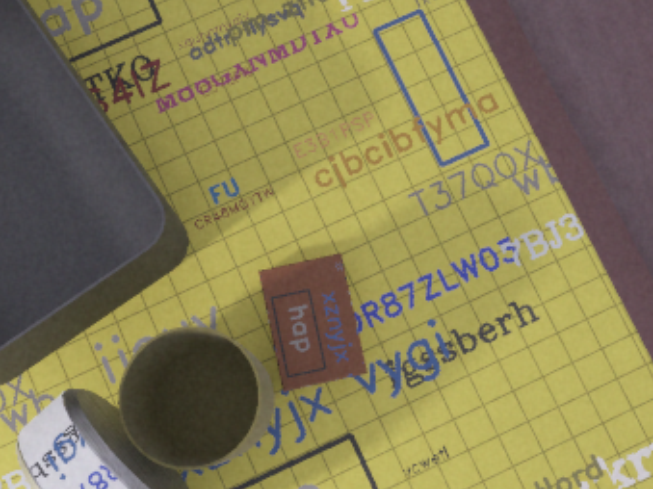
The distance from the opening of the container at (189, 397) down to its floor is 0.06 meters.
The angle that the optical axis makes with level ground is 78 deg.
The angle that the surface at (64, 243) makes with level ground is 0 deg.
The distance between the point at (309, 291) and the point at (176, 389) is 0.08 meters.
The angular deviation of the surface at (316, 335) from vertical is 90 deg.
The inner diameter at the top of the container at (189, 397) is 0.06 meters.
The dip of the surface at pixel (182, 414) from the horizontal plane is 0 deg.
